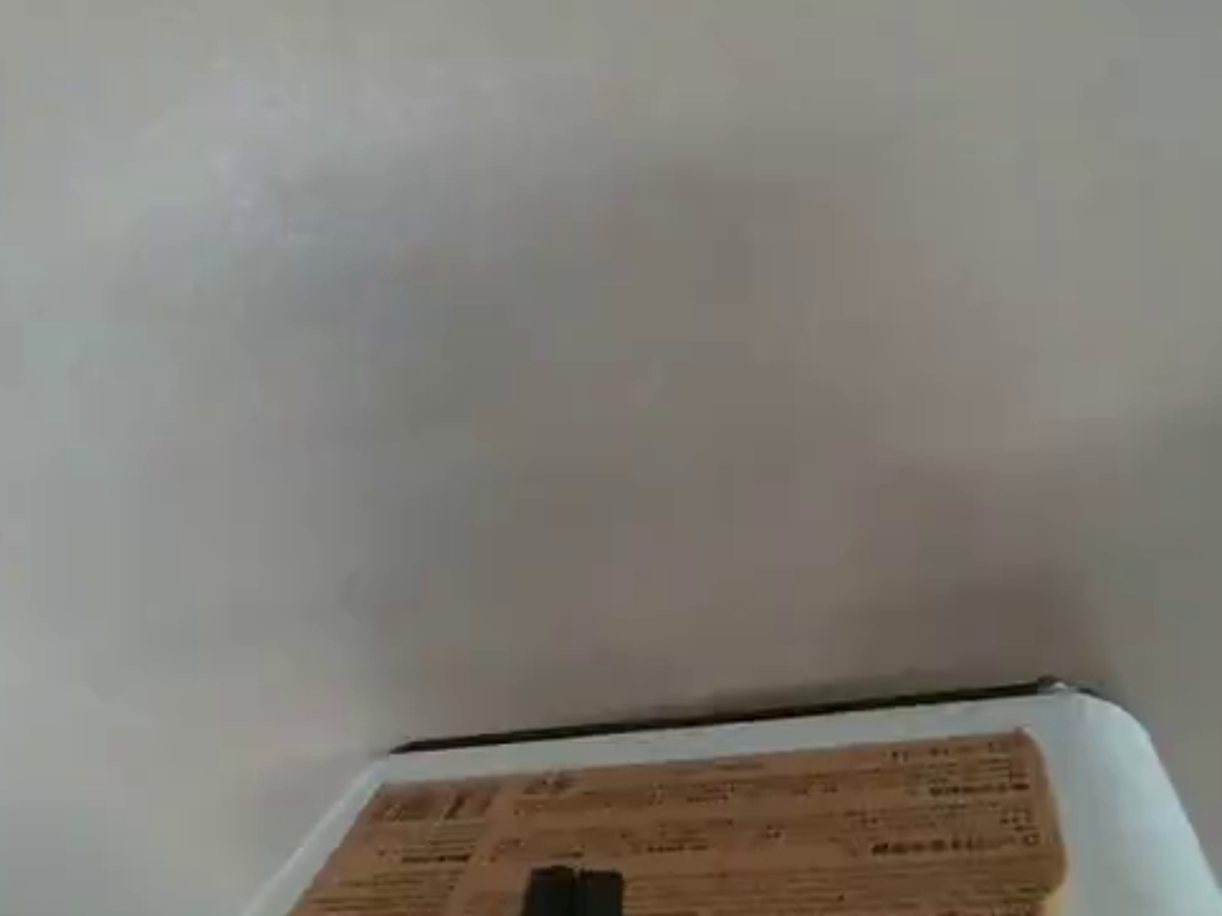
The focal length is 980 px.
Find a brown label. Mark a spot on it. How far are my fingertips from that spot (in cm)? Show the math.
Where the fingertips would meet: pixel (582, 911), depth ≈ 15.6 cm
Brown label: pixel (904, 848), depth ≈ 17.8 cm
Forward = object depth − fingertip depth = 17.8 − 15.6 = 2.2 cm
Right of the fingertips ≈ 5.7 cm
Down from the fingertips ≈ -0.4 cm
Distance = √(forward² + right² + down²) = √(2.2² + 5.7² + (-0.4)²) = 6.1 cm
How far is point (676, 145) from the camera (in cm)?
18.3
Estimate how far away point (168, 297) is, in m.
0.219
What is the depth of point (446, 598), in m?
0.242
